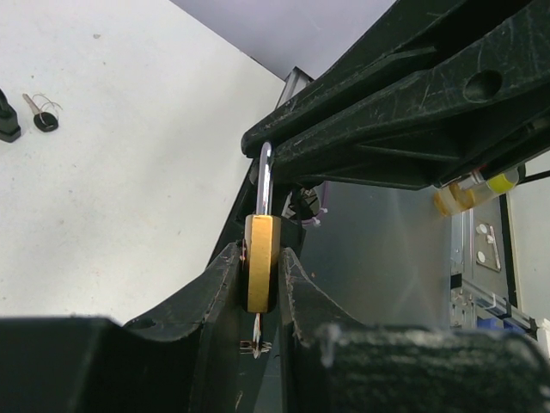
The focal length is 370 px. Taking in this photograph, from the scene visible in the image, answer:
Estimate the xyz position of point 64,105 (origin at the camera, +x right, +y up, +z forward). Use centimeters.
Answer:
(-29.8, 14.2, 52.1)

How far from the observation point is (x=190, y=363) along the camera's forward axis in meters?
0.055

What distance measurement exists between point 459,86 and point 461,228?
35.20 inches

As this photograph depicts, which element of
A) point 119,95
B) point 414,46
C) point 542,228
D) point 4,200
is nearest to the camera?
point 414,46

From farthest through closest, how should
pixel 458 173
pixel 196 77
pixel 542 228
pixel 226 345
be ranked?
pixel 542 228, pixel 196 77, pixel 458 173, pixel 226 345

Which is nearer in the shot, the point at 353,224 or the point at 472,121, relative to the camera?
the point at 472,121

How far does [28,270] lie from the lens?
0.423 meters

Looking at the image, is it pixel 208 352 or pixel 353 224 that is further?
pixel 353 224

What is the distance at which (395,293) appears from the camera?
0.710 meters

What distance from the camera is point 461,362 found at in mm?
31

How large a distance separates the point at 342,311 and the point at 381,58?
7.9cm

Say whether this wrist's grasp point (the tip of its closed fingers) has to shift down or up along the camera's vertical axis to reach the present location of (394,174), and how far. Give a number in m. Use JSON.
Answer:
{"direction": "up", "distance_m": 0.032}

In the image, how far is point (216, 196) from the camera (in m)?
0.589

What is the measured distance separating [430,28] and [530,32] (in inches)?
1.04

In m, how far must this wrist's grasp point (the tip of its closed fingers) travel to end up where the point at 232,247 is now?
0.017

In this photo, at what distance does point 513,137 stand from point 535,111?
0.89 inches

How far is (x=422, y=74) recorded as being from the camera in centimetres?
10.9

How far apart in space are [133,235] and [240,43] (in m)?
0.495

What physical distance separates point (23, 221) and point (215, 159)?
0.284 meters

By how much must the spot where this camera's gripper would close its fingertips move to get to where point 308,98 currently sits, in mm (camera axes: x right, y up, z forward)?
(17, 55, -24)

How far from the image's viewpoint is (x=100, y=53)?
1.916ft

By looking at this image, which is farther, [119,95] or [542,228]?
[542,228]

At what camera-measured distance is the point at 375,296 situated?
68.0 cm

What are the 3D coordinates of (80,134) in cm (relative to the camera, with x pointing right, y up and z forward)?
(-27.2, 10.0, 51.7)

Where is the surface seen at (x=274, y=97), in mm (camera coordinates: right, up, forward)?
(-1, 217, 748)

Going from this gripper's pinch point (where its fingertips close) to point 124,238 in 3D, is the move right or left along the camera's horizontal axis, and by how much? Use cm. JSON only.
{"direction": "left", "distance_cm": 19.5}

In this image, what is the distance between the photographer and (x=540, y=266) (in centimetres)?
228.1
